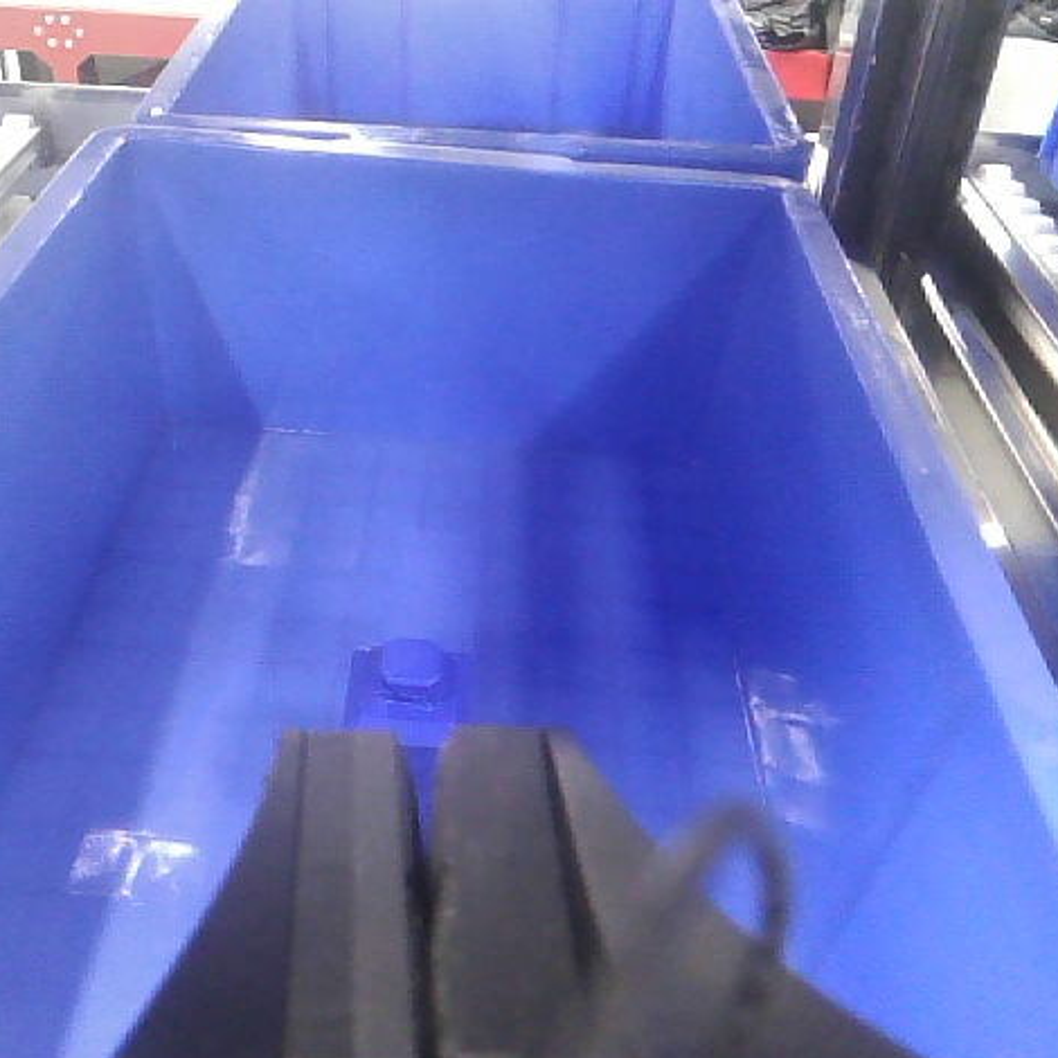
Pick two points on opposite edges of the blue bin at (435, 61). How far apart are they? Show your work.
Actual size ≈ 36.1 cm
Edge pixels: (189, 40), (779, 91)
Size in pixels = sqrt((779 - 189)^2 + (91 - 40)^2) = 592 px
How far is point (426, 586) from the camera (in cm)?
55.3
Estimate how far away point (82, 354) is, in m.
0.510
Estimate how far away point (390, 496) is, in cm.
60.7
